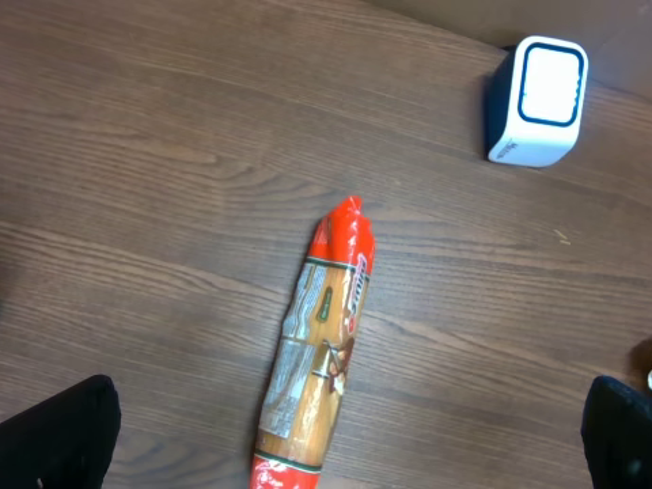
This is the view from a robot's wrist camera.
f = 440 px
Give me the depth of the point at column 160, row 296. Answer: Approximately 43.2 cm.
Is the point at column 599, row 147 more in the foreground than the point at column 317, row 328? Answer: Nope.
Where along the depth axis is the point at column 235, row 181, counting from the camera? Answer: Approximately 47.0 cm.
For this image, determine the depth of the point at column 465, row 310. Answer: Approximately 47.6 cm.
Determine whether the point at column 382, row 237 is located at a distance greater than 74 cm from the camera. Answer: Nope.
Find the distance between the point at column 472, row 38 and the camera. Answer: Approximately 56.0 cm.
